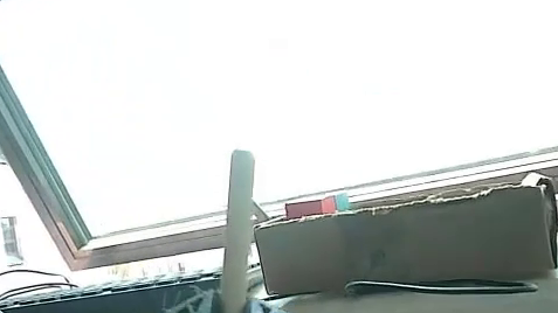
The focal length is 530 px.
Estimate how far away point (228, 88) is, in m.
0.711
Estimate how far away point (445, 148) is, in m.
0.695
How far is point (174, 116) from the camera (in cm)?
74.6
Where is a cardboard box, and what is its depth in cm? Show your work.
Position in the image: (490, 232)
Opposite edges: (264, 273), (556, 221)
Size in the image = √((556 − 264)² + (273 − 221)²) = 297 px
Physical size ≈ 17.9 cm
Distance from the camera = focal length × physical size / size in the image = 530 × 17.9 / 297 = 31.9 cm
